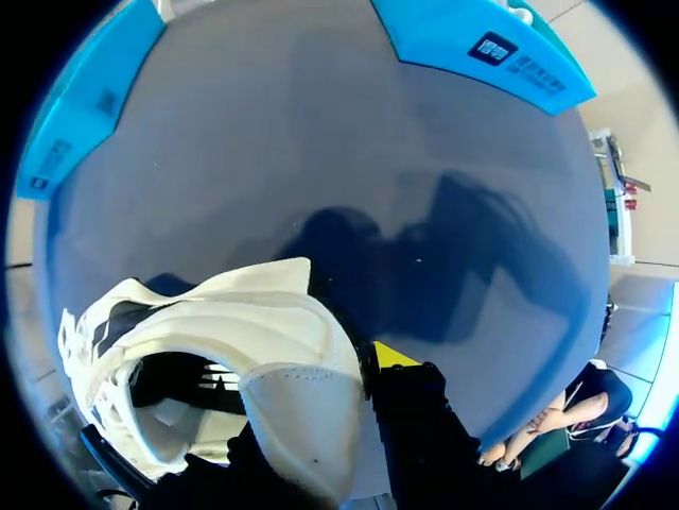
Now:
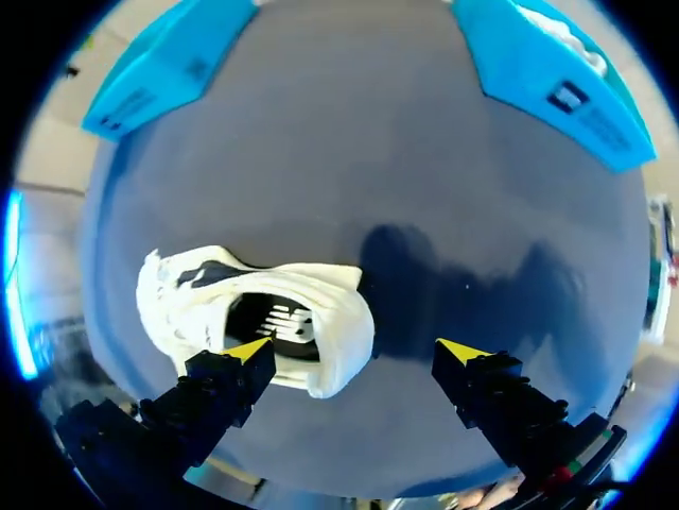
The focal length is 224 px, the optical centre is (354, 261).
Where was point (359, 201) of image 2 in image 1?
[289, 192]
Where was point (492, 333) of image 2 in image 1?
[458, 290]
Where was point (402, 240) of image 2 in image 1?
[342, 220]
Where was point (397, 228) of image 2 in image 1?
[334, 210]
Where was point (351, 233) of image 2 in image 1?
[288, 226]
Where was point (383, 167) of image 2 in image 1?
[307, 152]
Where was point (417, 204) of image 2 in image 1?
[349, 181]
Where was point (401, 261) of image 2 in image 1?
[346, 242]
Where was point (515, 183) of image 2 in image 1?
[446, 140]
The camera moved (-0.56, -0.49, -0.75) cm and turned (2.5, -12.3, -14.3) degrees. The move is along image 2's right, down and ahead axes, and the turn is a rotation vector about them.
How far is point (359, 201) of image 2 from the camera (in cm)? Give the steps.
Match in image 1: (289, 192)
Lens distortion: small
With the camera's turn undone = (289, 192) rotated by (-2.5, 12.3, 14.3) degrees = (356, 197)
Parallax in y = 197 − 201 = -4 px, too small to triangulate
Estimated depth ≈ 20.8 cm
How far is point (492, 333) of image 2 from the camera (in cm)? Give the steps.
Match in image 1: (458, 290)
Lens distortion: too large to triangulate
Estimated depth ≈ 20.4 cm
